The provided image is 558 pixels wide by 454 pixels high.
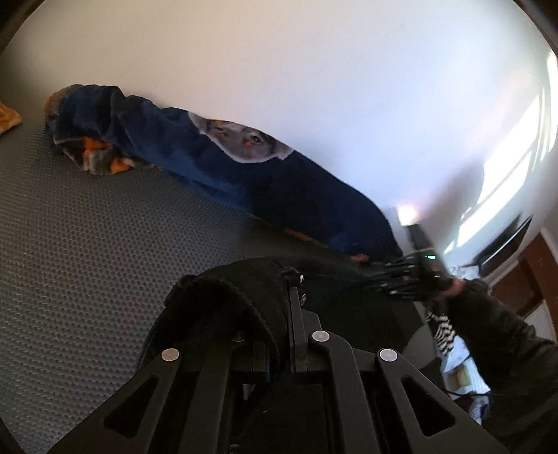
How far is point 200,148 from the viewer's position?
231 mm

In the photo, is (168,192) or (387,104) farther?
(387,104)

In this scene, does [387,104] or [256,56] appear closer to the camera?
[256,56]

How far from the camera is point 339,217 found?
0.371m

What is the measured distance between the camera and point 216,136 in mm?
247

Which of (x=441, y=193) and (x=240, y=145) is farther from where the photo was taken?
(x=441, y=193)

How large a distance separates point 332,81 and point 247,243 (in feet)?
0.921

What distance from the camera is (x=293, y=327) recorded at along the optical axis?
0.275ft

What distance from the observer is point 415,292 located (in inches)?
12.70

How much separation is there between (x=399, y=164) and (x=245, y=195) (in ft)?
1.213

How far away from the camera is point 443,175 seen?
0.479 metres

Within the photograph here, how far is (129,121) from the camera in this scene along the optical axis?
18.6 centimetres

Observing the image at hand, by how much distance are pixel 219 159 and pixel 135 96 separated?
0.520 feet

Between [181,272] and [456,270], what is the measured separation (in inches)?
58.84

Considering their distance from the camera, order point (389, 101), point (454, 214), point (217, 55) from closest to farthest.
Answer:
point (217, 55) → point (389, 101) → point (454, 214)

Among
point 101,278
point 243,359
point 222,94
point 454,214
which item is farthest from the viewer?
point 454,214

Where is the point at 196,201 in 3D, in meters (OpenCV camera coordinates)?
(-0.112, -0.035, 0.286)

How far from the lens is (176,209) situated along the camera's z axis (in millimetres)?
255

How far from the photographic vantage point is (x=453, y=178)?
0.489 metres

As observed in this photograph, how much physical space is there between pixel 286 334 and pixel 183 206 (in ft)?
0.766

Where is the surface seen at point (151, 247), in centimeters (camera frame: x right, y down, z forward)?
(-13.2, 2.0, 20.2)

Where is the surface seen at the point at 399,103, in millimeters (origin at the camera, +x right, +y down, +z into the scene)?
(224, -230, 320)

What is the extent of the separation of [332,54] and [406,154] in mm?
282
